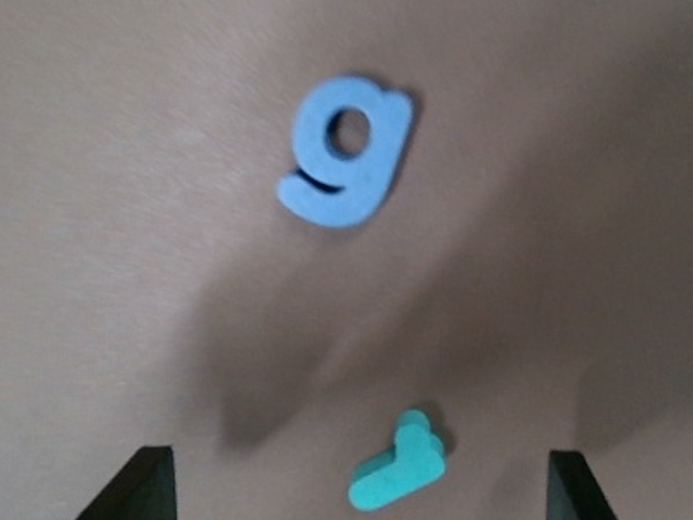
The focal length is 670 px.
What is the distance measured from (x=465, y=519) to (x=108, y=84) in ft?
0.45

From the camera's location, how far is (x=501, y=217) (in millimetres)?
153

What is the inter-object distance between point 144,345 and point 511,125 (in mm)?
104

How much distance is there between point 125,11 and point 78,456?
0.366ft

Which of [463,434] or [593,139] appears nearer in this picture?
[593,139]

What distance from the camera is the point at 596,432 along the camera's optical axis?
0.539ft

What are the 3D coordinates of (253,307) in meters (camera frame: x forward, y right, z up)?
(0.166, -0.022, -0.011)

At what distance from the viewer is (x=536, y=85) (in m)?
0.14

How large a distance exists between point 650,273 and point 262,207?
9.3 cm

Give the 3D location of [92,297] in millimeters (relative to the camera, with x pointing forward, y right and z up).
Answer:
(170, -61, -9)

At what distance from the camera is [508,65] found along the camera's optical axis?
0.14 metres

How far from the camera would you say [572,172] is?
0.15 m

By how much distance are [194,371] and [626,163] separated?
115 millimetres

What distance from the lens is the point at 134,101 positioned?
157 mm

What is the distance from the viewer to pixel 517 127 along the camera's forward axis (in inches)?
5.82

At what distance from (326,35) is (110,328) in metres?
0.09

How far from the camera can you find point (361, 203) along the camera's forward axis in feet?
0.49

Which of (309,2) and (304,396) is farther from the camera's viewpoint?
(304,396)

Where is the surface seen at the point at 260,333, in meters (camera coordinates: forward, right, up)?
(0.167, -0.020, -0.018)

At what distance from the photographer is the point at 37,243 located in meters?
0.17
